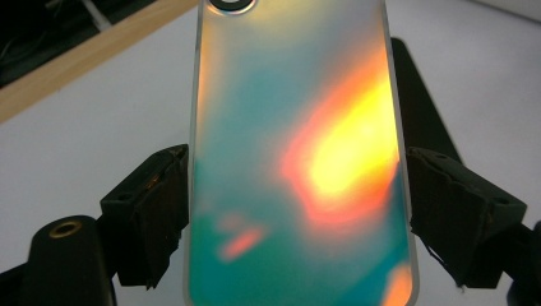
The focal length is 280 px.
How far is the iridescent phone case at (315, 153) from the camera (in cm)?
8.5
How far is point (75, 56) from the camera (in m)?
0.353
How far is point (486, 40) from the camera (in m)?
0.255
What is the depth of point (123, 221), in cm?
6.6
